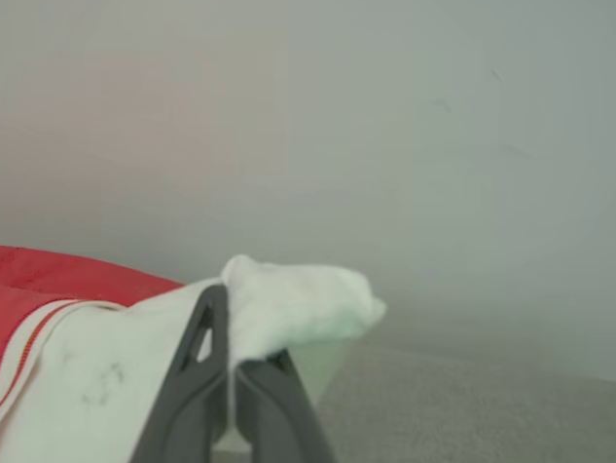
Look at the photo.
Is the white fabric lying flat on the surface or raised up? The white fabric is raised up at the gripper.
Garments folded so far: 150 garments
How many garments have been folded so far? So far, 150 garments have been folded.
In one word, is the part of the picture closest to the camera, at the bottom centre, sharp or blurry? Blurry
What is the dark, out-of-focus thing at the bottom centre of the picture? The gripper's jaws
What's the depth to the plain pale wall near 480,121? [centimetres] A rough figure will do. 37
